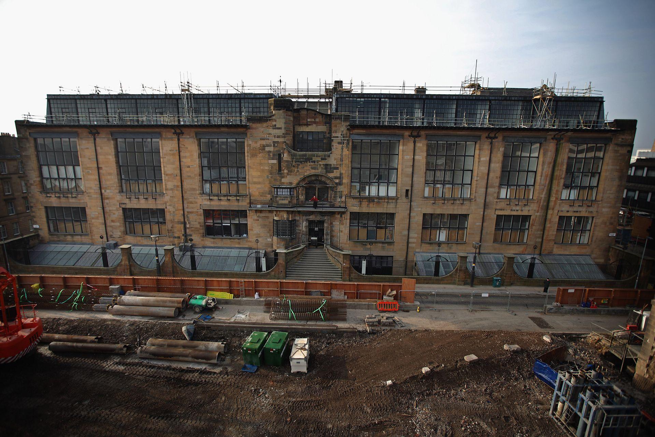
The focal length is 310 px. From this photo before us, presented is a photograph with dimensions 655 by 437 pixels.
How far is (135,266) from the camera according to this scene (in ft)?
88.8

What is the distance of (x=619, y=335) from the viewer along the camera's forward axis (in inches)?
733

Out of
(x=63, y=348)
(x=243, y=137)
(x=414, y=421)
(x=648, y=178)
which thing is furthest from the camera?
(x=648, y=178)

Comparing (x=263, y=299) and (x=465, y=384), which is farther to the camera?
(x=263, y=299)

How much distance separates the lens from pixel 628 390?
15.6 m

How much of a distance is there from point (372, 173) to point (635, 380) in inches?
862

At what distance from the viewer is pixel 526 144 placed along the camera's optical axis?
28.6 metres

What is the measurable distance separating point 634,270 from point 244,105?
4145cm

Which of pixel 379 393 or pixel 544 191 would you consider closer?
pixel 379 393

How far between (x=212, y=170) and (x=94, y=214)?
516 inches

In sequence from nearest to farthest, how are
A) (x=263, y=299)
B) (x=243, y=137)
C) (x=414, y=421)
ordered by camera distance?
(x=414, y=421) → (x=263, y=299) → (x=243, y=137)

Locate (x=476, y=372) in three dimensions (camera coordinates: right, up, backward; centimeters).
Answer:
(787, -815, -1625)

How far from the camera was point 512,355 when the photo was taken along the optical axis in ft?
57.6

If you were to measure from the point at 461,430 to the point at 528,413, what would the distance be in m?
3.61

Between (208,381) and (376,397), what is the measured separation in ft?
27.5

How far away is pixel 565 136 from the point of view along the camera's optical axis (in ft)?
92.3

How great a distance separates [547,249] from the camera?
98.5 ft

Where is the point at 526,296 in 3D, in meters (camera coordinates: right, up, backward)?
(15.72, -6.18, -24.28)

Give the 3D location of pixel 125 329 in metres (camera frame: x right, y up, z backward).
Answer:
(-13.11, -7.21, -19.91)

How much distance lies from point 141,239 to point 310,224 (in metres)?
17.4

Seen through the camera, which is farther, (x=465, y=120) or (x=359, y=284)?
(x=465, y=120)

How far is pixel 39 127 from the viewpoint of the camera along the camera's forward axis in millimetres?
29766

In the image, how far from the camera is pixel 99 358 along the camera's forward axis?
56.7 feet
